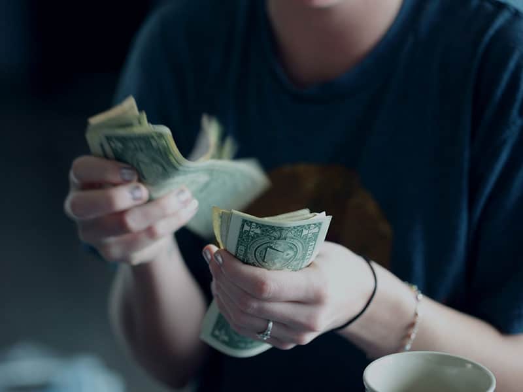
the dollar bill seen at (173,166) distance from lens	734 mm
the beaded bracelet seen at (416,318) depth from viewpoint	763 mm
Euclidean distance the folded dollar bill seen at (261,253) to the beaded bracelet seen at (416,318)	160 mm
